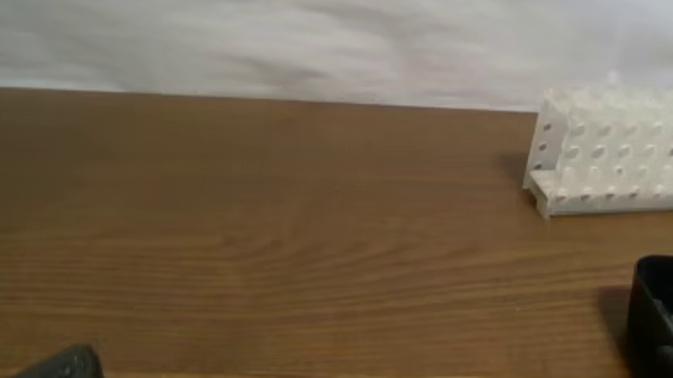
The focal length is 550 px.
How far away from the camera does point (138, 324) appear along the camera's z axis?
0.346 metres

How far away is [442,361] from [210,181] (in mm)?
261

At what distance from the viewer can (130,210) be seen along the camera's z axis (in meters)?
0.449

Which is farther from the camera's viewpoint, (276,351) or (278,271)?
(278,271)

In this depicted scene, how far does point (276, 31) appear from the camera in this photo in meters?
0.598

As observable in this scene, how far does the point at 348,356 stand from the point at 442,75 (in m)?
0.380

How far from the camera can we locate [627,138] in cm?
41.6

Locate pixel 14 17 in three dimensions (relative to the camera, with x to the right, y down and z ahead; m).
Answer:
(-0.349, -0.187, 0.614)

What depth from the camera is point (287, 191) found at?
0.474 metres

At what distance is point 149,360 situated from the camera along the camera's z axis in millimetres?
323

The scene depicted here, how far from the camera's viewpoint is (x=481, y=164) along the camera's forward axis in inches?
20.49

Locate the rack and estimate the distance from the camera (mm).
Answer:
(651, 159), 429 mm

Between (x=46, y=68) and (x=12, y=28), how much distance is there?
5.3 centimetres

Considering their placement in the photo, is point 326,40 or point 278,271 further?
point 326,40

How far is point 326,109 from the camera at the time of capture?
2.016 feet

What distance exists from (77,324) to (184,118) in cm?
29.0

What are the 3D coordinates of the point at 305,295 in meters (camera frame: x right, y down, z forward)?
(-0.020, 0.070, 0.368)
